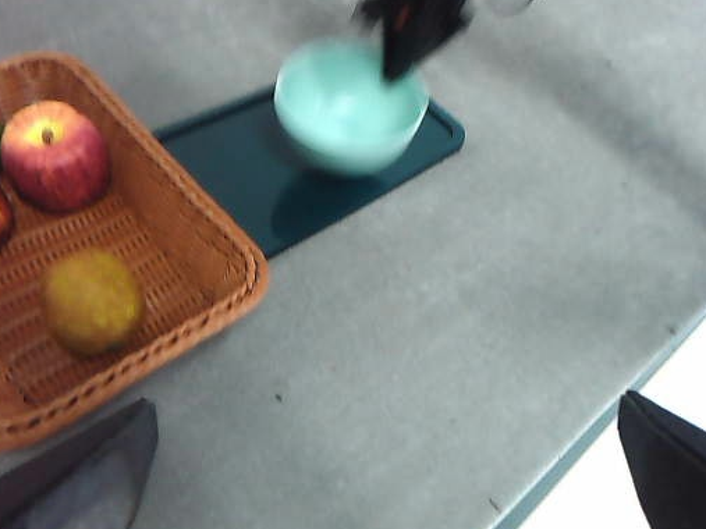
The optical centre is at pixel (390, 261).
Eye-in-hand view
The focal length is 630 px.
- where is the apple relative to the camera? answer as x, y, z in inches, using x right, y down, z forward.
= (-8.9, -2.8, 16.9)
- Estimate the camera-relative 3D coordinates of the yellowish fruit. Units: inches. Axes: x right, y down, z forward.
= (-7.2, 0.9, 15.4)
